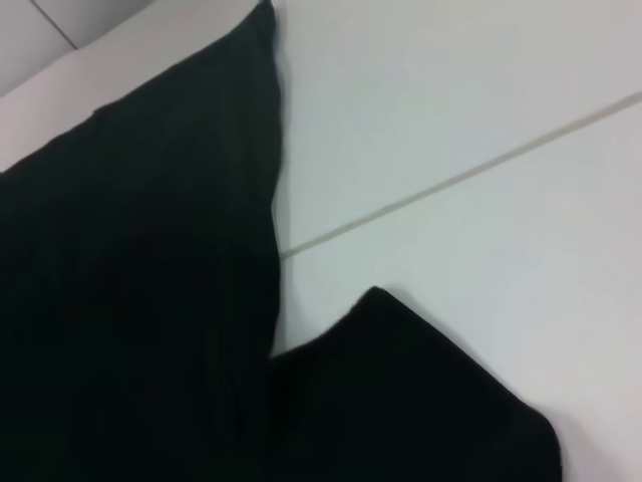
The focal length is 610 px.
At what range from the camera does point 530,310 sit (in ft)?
0.855

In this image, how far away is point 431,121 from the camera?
0.374 m

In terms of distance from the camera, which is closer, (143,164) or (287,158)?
(287,158)

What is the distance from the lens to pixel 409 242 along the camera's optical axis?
320 millimetres

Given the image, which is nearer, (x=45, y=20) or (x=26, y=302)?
(x=26, y=302)

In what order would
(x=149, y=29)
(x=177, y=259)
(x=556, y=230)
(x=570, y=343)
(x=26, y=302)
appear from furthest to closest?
(x=149, y=29)
(x=26, y=302)
(x=177, y=259)
(x=556, y=230)
(x=570, y=343)

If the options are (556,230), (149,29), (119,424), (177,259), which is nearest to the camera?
(556,230)

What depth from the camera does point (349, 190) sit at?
1.224ft

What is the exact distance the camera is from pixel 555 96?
33.2cm

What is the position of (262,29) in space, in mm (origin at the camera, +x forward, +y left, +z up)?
(550, 58, 192)

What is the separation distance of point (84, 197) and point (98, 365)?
20.8cm

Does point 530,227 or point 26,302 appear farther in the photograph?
point 26,302

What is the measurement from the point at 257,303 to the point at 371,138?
0.434 feet

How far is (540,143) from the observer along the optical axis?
317 mm

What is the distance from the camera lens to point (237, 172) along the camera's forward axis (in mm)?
443

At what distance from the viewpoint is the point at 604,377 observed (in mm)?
229

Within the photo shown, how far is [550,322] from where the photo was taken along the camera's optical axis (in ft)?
0.829

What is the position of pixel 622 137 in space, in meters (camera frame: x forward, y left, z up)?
(0.292, -0.141, 0.051)

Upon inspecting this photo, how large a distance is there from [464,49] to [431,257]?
0.559 ft

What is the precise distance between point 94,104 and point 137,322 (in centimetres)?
40.1

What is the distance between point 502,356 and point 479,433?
0.112ft

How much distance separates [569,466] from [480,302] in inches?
3.12

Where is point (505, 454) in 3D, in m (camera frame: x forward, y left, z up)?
(0.227, -0.066, -0.078)
